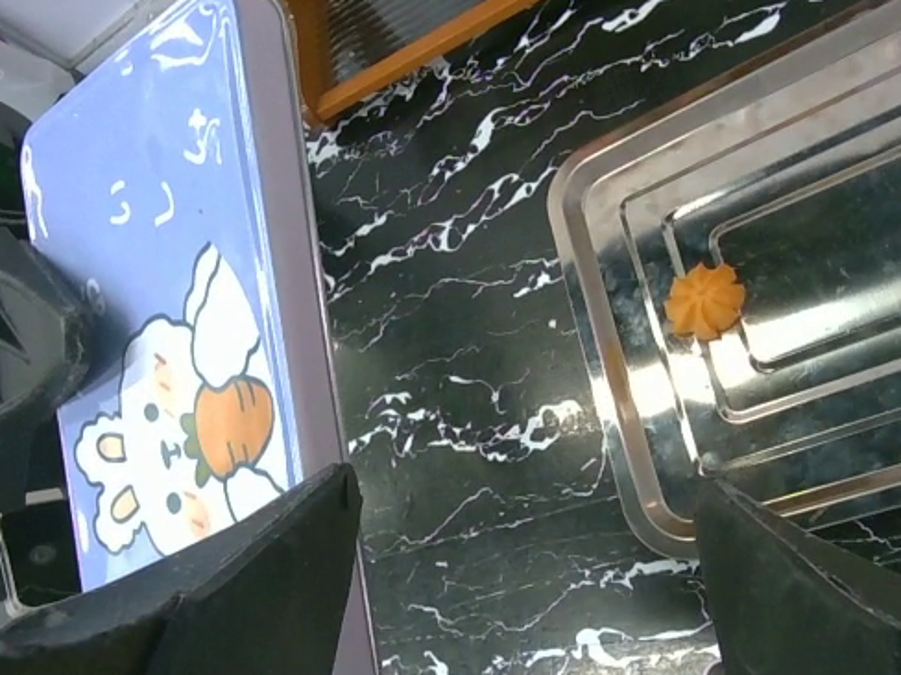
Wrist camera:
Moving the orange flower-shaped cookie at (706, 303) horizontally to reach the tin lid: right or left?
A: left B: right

A

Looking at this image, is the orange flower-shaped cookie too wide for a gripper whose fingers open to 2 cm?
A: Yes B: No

A

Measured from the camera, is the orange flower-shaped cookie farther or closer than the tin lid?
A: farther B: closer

A

